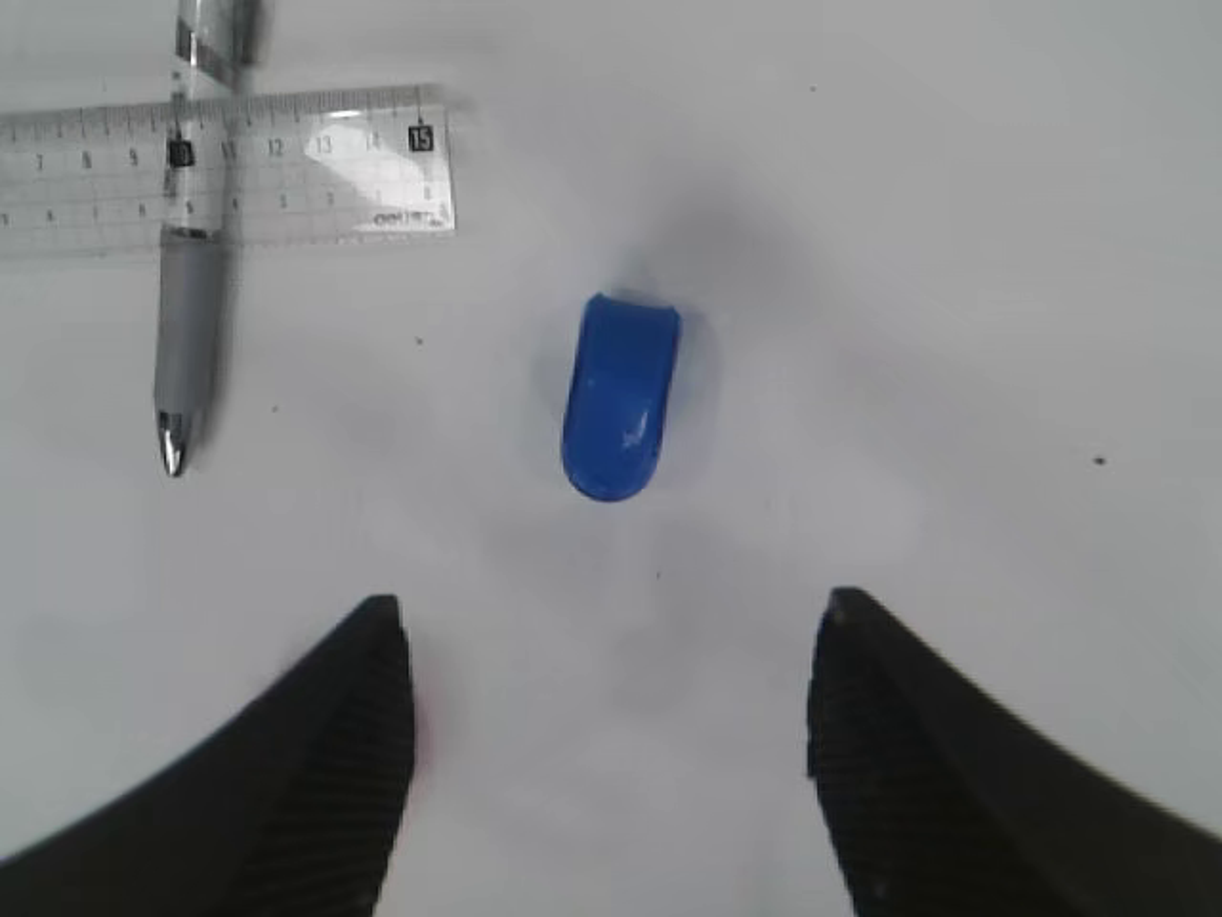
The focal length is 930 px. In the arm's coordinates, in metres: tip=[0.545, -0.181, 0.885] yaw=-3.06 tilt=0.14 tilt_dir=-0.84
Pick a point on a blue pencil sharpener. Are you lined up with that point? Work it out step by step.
Blue pencil sharpener: pixel (621, 400)
Spot straight below the gripper: (626, 461)
Gap right in the image ≈ -0.001 m
Gap up in the image ≈ 0.011 m
Image right, in the arm's axes = (cos(yaw), sin(yaw)) = (cos(-3.06), sin(-3.06)) = (-0.997, -0.082)
Image up, in the arm's axes = (-sin(yaw), cos(yaw)) = (0.082, -0.997)
Move = gap right * image right + gap up * image up = -0.001 * (-0.997, -0.082) + 0.011 * (0.082, -0.997) = (0.002, -0.011) m
Goal = tip + move = (0.545, -0.181) + (0.002, -0.011) = (0.547, -0.192) m
Length of the move = sqrt(0.002^2 + (-0.011)^2) = 0.011 m
Lined up (within 0.02 m)? 0.011 < 0.02, so yes
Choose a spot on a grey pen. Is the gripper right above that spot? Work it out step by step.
Grey pen: pixel (193, 287)
Spot straight below the gripper: (626, 461)
Gap right in the image ≈ -0.093 m
Gap up in the image ≈ 0.026 m
Image right, in the arm's axes = (cos(yaw), sin(yaw)) = (cos(-3.06), sin(-3.06)) = (-0.997, -0.082)
Image up, in the arm's axes = (-sin(yaw), cos(yaw)) = (0.082, -0.997)
Move = gap right * image right + gap up * image up = -0.093 * (-0.997, -0.082) + 0.026 * (0.082, -0.997) = (0.095, -0.018) m
Goal = tip + move = (0.545, -0.181) + (0.095, -0.018) = (0.640, -0.199) m
Length of the move = sqrt(0.095^2 + (-0.018)^2) = 0.097 m
Lined up (within 0.02 m)? 0.097 >= 0.02, so no
